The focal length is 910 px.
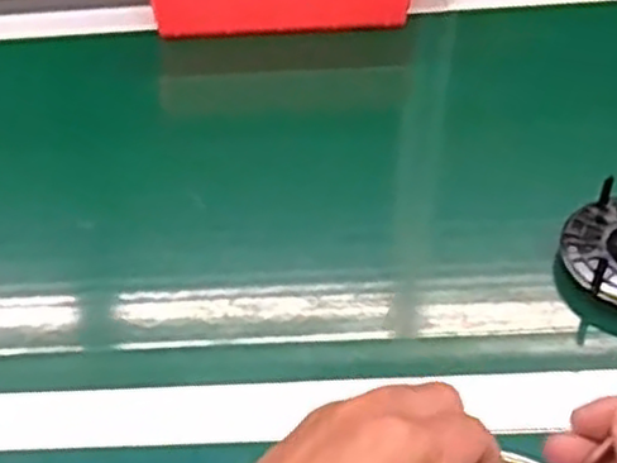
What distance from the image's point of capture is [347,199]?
1.018m

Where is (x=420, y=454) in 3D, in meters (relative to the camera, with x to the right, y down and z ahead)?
(0.043, 0.086, 0.349)

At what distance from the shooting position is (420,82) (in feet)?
3.001

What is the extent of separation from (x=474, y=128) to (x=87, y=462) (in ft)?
1.829

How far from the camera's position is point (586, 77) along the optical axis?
853 mm

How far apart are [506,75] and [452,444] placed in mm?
592

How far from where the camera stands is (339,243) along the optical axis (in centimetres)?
105.0

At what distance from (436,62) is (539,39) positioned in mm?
97

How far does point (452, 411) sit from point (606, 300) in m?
0.245

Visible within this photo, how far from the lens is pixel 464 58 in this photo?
0.901 meters

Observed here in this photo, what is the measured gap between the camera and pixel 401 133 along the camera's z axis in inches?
37.37

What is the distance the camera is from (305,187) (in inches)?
39.57

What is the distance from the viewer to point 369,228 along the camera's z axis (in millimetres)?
1040

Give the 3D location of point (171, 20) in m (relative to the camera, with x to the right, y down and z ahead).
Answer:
(-0.121, -0.184, 0.808)

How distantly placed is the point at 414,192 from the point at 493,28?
7.78 inches

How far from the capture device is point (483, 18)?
34.60 inches

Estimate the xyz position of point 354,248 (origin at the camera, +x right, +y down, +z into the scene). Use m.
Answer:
(0.052, 0.021, 1.055)
